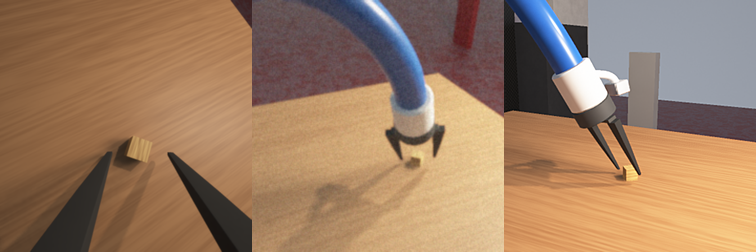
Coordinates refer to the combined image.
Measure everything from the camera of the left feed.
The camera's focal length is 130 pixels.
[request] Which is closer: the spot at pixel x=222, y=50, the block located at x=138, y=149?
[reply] the block located at x=138, y=149
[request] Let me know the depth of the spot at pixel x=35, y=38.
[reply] 6.7 inches
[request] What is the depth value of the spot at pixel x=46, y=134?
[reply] 5.8 inches
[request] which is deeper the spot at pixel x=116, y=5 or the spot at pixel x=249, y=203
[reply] the spot at pixel x=116, y=5
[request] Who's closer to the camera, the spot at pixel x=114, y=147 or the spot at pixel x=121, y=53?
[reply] the spot at pixel x=114, y=147
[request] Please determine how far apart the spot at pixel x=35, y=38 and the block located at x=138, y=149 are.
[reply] 7.9 inches
